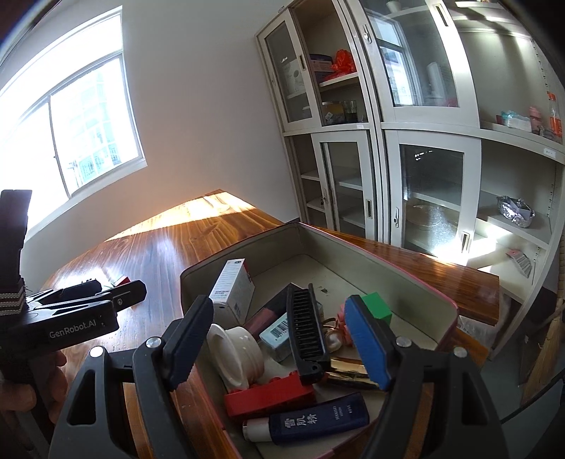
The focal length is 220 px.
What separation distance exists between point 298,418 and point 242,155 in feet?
4.89

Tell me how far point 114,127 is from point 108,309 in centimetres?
157.9

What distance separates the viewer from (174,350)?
0.07 metres

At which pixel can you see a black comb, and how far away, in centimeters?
(305, 335), 15.3 centimeters

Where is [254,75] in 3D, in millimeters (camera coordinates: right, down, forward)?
(-170, -1187, 1215)

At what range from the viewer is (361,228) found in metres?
1.25

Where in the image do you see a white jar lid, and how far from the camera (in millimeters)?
(235,353), 140 millimeters

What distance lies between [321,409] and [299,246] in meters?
0.23

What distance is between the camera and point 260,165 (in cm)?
147.9

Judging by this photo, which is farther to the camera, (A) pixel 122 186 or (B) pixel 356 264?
(A) pixel 122 186

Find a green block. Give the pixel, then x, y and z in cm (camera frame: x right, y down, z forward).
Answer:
[378,307], at (8.8, 5.7, 17.0)

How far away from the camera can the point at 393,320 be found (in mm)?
186

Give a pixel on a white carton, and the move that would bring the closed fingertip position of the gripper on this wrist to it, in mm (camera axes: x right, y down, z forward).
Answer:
(231, 286), offset (-49, 10, 89)

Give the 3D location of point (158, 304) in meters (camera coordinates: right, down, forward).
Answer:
(-0.186, 0.098, 0.294)

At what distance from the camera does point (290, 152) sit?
1.51 m

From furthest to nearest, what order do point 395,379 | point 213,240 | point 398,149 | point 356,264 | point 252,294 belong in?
point 398,149
point 213,240
point 252,294
point 356,264
point 395,379

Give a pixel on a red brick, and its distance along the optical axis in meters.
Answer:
(272,392), 0.125 meters

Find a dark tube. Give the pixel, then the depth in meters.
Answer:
(318, 422), 0.105 meters

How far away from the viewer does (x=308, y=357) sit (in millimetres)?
134

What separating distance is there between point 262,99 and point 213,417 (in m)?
1.65

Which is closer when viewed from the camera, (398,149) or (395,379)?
(395,379)

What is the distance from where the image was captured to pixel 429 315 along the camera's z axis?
0.15m

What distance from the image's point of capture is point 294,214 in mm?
1748
